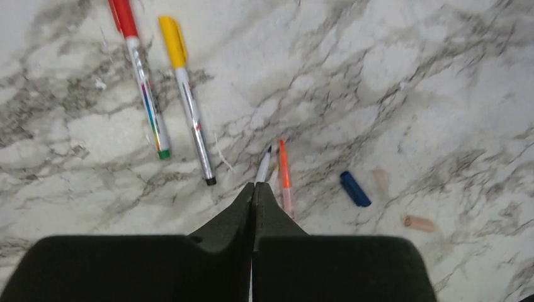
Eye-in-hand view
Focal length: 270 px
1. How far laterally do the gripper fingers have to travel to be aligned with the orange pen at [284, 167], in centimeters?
That's 2 centimeters to the right.
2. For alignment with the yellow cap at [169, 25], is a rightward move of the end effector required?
No
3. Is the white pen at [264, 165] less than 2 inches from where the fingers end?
No
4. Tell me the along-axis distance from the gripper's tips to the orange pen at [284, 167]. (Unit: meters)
Approx. 0.07 meters.
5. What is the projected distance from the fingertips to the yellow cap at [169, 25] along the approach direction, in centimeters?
The yellow cap at [169, 25]: 14 centimeters.
